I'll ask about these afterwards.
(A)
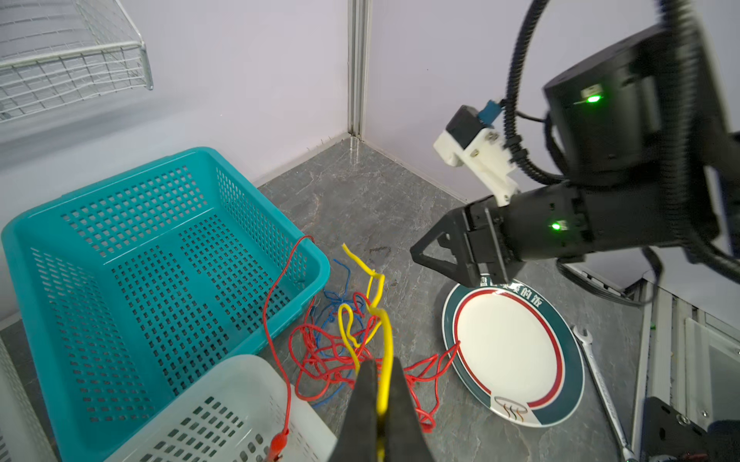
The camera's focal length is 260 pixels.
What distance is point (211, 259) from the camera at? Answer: The distance between the lens and point (211, 259) is 435 mm.
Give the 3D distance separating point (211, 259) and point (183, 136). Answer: The distance from point (211, 259) to point (183, 136) is 204 mm.
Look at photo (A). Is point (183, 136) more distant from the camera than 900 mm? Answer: No
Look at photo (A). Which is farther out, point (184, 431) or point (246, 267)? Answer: When point (184, 431) and point (246, 267) are compared by camera distance, the farther is point (246, 267).
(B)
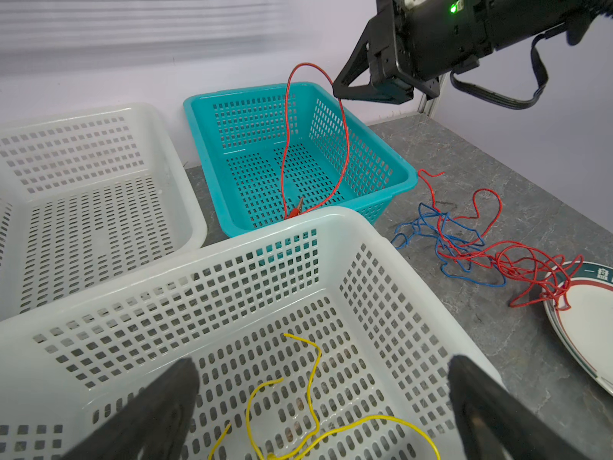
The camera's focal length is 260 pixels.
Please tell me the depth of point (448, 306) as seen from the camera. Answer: Point (448, 306) lies at roughly 337 mm from the camera.
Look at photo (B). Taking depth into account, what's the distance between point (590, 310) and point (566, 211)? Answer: Going straight from point (590, 310) to point (566, 211) covers 218 mm.
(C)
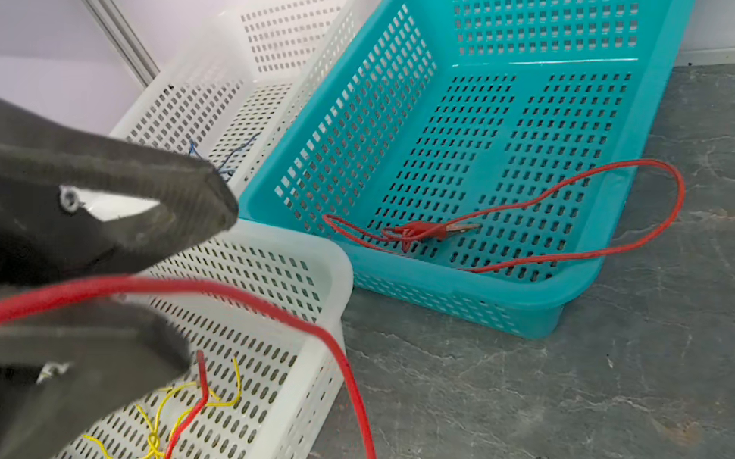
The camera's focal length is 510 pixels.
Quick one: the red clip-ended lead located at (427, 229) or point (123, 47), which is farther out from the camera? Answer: Depth comparison of point (123, 47) and the red clip-ended lead located at (427, 229): the farther is point (123, 47).
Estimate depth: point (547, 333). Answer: The distance between the camera and point (547, 333) comes out to 365 mm.
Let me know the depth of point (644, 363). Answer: The distance from the camera to point (644, 363) is 342 mm.
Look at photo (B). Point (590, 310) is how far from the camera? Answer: Along the camera's viewing axis, point (590, 310) is 331 mm out.
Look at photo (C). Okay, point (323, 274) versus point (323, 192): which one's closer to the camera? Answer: When point (323, 274) and point (323, 192) are compared by distance to the camera, the closer is point (323, 274).
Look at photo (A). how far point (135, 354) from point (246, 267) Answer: The vector from point (135, 354) to point (246, 267) has a length of 164 mm.
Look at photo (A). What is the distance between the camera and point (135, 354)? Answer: The distance between the lens and point (135, 354) is 335 mm.
